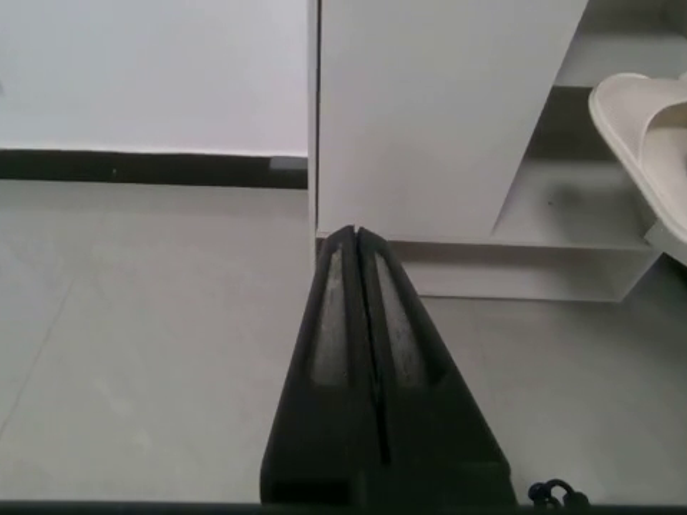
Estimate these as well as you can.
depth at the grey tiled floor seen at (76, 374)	609 millimetres
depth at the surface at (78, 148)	782 millimetres
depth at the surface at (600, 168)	722 millimetres
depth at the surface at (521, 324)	716 millimetres
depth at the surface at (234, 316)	680 millimetres
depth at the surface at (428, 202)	572 millimetres
